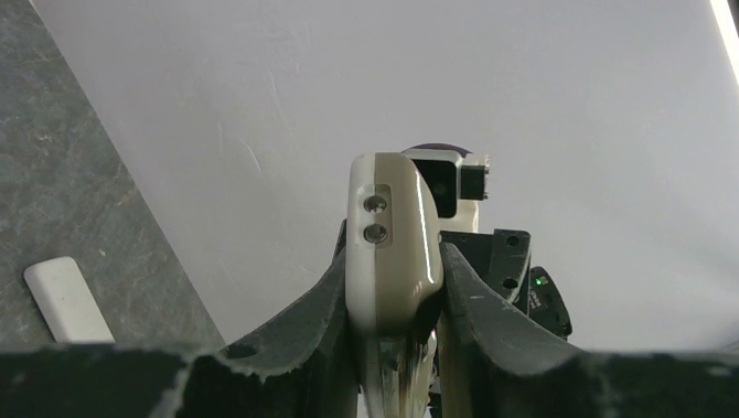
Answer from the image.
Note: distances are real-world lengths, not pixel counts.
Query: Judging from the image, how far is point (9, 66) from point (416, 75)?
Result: 515 mm
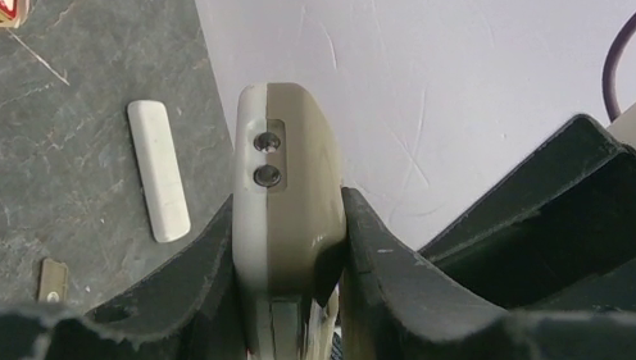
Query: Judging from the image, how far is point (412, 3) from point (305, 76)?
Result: 177 mm
